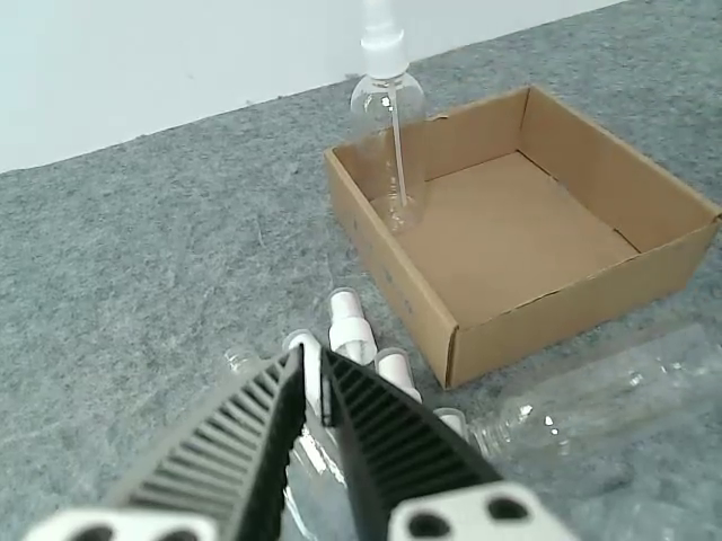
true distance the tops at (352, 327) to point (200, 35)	37 centimeters.
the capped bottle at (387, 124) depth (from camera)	32 centimeters.
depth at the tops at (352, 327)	28 centimeters.
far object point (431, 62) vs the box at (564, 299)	Point (431, 62).
